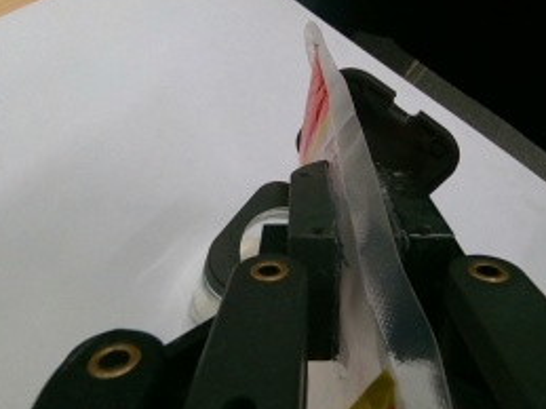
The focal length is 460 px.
From this vantage point, how far off is the point at (3, 399), in meters?
Answer: 0.25 meters
How much distance separates the camera from the point at (483, 226), in meters?
Answer: 0.39 meters
is the point at (397, 49) closer than 2 meters to the camera
Answer: Yes
How far into the scene is the point at (232, 114), counting from the camera, in meters?
Answer: 0.38 meters
Compute the norm of the vector from the point at (192, 342) to the point at (483, 226). Give it in meters.
Answer: 0.37 meters
depth of the point at (192, 342)
Give it in meters.
Answer: 0.07 meters
How far back from the lens is the point at (133, 104), in meters?
Answer: 0.36 meters
